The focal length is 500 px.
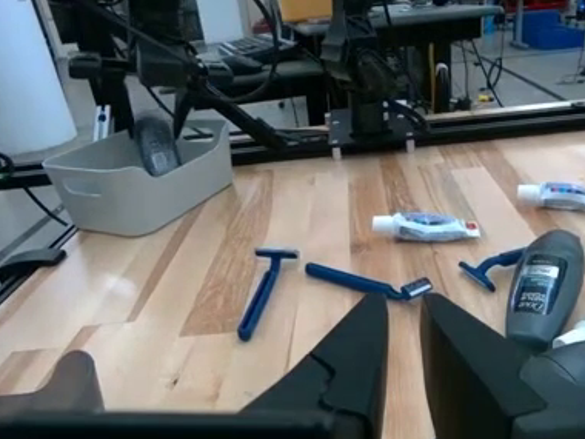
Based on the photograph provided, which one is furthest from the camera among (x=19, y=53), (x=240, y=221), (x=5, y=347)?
(x=19, y=53)

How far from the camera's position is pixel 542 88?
399.0cm

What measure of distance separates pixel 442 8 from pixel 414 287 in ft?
3.403

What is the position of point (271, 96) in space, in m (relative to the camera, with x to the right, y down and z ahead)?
(-0.044, -0.281, 1.158)

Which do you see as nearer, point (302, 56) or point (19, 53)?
point (302, 56)

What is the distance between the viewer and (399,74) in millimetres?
731

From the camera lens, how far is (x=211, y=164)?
64.0 cm

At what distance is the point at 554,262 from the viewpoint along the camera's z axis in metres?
0.328

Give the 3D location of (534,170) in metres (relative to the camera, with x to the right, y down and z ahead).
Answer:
(0.301, -0.061, 0.587)

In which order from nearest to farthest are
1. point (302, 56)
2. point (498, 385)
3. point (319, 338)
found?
point (498, 385), point (319, 338), point (302, 56)

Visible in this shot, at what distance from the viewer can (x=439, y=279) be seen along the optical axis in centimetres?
40.6

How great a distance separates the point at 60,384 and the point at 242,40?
4.355 feet

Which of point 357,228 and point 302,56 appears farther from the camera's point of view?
point 302,56

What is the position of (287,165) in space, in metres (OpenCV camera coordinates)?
(-0.006, -0.078, 0.735)

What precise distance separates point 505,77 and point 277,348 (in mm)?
4718

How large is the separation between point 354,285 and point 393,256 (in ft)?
0.197

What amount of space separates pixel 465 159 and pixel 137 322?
18.07 inches

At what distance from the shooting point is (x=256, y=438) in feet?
0.115

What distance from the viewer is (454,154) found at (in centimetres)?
67.5

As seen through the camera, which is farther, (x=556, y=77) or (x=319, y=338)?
(x=556, y=77)

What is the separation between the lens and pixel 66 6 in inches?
22.33

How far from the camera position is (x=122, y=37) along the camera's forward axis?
0.589 meters

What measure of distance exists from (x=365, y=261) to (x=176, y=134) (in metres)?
0.336
